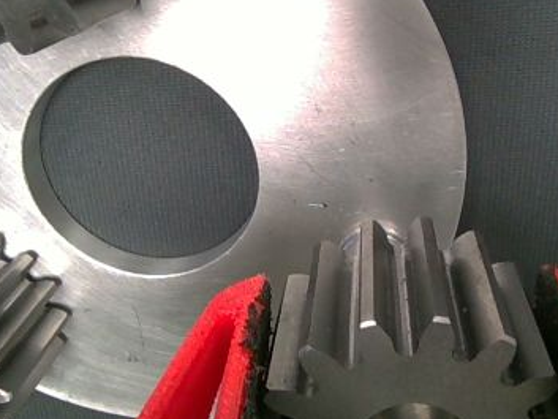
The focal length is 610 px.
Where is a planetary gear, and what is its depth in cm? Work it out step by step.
Location: (413, 377)
Endpoints: (271, 367), (550, 367)
Size in the image = 550 − 271 = 279 px
Actual size ≈ 3.5 cm
Distance from the camera = focal length × actual size ÷ size in the image = 610 × 3.5 ÷ 279 = 7.7 cm
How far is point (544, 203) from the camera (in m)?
0.14
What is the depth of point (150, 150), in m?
0.13
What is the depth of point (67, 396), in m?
0.15
